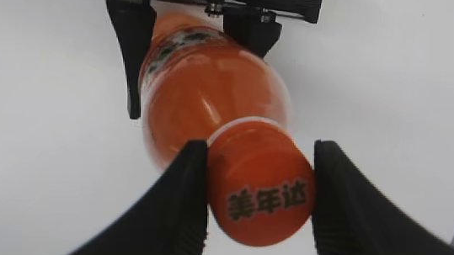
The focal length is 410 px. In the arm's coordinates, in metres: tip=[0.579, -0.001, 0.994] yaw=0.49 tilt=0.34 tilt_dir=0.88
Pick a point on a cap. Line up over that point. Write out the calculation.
Cap: pixel (260, 192)
Going straight down, the gripper lands at: (262, 174)
Gap right in the image: about -0.005 m
Gap up in the image: about 0.003 m
Image right, in the arm's axes = (cos(yaw), sin(yaw)) = (cos(0.49), sin(0.49)) = (0.882, 0.471)
Image up, in the arm's axes = (-sin(yaw), cos(yaw)) = (-0.471, 0.882)
Move = gap right * image right + gap up * image up = -0.005 * (0.882, 0.471) + 0.003 * (-0.471, 0.882) = (-0.006, 0.000) m
New position = tip + move = (0.579, -0.001) + (-0.006, 0.000) = (0.573, -0.001) m
Distance to move = sqrt((-0.006)^2 + 0.000^2) = 0.006 m
Lined up to begin with (within 0.02 m)? 0.006 < 0.02, so yes
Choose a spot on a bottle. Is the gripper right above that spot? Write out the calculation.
Bottle: pixel (206, 87)
Going straight down, the gripper lands at: (262, 174)
Gap right in the image: about -0.008 m
Gap up in the image: about 0.017 m
Image right, in the arm's axes = (cos(yaw), sin(yaw)) = (cos(0.49), sin(0.49)) = (0.882, 0.471)
Image up, in the arm's axes = (-sin(yaw), cos(yaw)) = (-0.471, 0.882)
Move = gap right * image right + gap up * image up = -0.008 * (0.882, 0.471) + 0.017 * (-0.471, 0.882) = (-0.015, 0.011) m
New position = tip + move = (0.579, -0.001) + (-0.015, 0.011) = (0.564, 0.010) m
Distance to move = sqrt((-0.015)^2 + 0.011^2) = 0.019 m
Lined up (within 0.02 m)? 0.019 < 0.02, so yes
